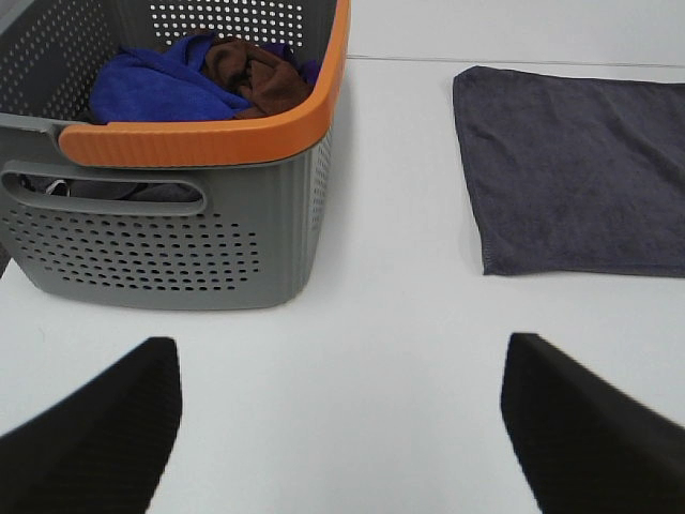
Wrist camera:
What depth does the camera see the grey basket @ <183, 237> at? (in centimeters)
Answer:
35.1 cm
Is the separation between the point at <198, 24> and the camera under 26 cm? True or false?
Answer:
false
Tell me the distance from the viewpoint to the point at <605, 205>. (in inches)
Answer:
20.8 in
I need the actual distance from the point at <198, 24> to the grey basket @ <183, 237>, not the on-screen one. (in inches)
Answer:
14.0 in
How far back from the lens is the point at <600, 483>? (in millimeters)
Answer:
82 mm
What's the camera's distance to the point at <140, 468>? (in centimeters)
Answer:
9.9 cm
